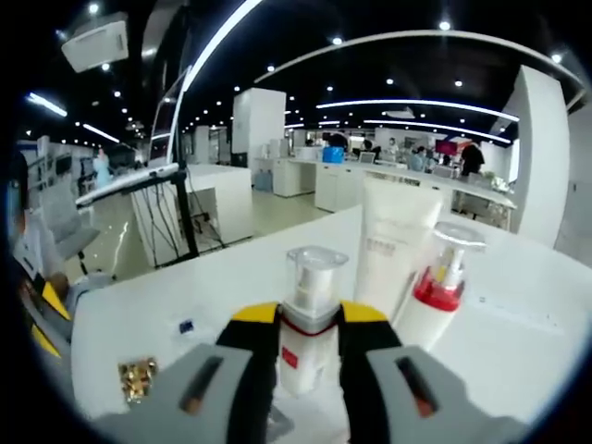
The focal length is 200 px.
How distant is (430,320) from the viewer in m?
0.10

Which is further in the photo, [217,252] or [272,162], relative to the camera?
[272,162]

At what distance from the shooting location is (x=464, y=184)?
2.06 meters

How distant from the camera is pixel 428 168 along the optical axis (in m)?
3.30

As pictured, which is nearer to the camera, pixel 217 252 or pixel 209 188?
pixel 217 252

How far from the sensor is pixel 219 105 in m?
4.61

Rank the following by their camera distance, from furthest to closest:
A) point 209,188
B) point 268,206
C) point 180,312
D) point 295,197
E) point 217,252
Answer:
point 295,197 > point 268,206 > point 209,188 > point 217,252 > point 180,312

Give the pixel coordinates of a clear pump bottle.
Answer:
(313, 277)

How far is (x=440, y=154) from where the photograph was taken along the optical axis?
3501 mm

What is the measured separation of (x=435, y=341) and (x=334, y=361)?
0.11m

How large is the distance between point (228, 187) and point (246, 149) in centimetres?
281.7

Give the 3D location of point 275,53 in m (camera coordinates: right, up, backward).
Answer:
(-0.585, 2.925, -2.503)

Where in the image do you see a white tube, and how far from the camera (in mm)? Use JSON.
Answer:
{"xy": [393, 242], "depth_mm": 122}

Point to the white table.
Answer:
(518, 351)

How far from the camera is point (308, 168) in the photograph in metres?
3.81

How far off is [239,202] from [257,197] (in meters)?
1.91

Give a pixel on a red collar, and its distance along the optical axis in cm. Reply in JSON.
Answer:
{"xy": [437, 294], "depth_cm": 9.7}

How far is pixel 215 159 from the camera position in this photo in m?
5.00

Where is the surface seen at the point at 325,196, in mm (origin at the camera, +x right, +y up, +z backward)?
(268, 312, -2987)

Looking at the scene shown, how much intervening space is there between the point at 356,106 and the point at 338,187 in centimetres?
354.3

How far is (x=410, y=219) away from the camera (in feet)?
0.37
